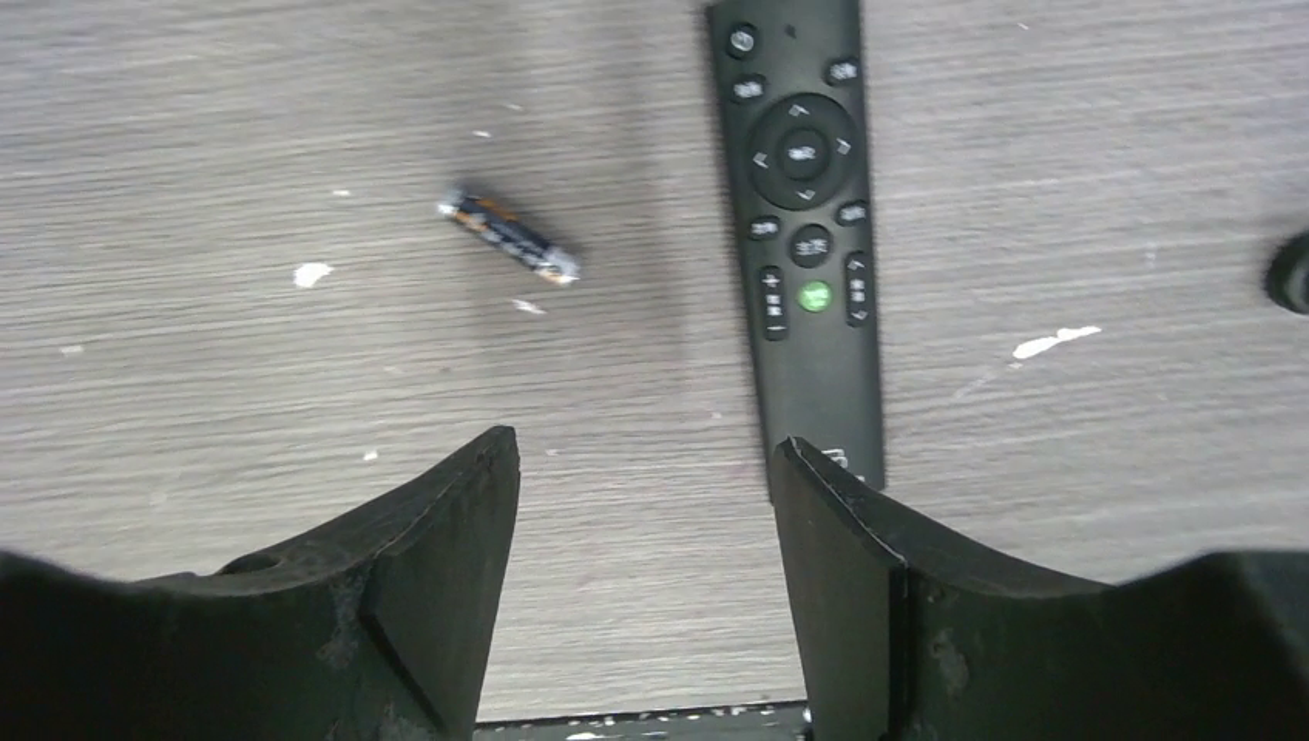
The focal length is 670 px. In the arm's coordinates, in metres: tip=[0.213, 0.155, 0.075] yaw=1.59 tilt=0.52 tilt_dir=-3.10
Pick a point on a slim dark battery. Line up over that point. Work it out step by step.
Slim dark battery: at (488, 219)
Going straight down, the gripper lands at: (651, 351)
Error right in the image: about -0.045 m
Error up in the image: about 0.042 m
Image right, in the arm's axes = (cos(yaw), sin(yaw)) = (cos(1.59), sin(1.59)) = (-0.019, 1.000)
Image up, in the arm's axes = (-sin(yaw), cos(yaw)) = (-1.000, -0.019)
Move = error right * image right + error up * image up = -0.045 * (-0.019, 1.000) + 0.042 * (-1.000, -0.019) = (-0.041, -0.046) m
Goal = tip + move = (0.213, 0.155) + (-0.041, -0.046) = (0.172, 0.109) m
Length of the move = sqrt((-0.041)^2 + (-0.046)^2) = 0.062 m
Already lined up (within 0.02 m)? 0.062 >= 0.02, so no
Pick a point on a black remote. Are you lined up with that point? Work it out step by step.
Black remote: at (788, 47)
Going straight down, the gripper lands at: (651, 351)
Error right in the image: about 0.035 m
Error up in the image: about 0.086 m
Image right, in the arm's axes = (cos(yaw), sin(yaw)) = (cos(1.59), sin(1.59)) = (-0.019, 1.000)
Image up, in the arm's axes = (-sin(yaw), cos(yaw)) = (-1.000, -0.019)
Move = error right * image right + error up * image up = 0.035 * (-0.019, 1.000) + 0.086 * (-1.000, -0.019) = (-0.087, 0.033) m
Goal = tip + move = (0.213, 0.155) + (-0.087, 0.033) = (0.126, 0.188) m
Length of the move = sqrt((-0.087)^2 + 0.033^2) = 0.093 m
Lined up (within 0.02 m)? 0.093 >= 0.02, so no
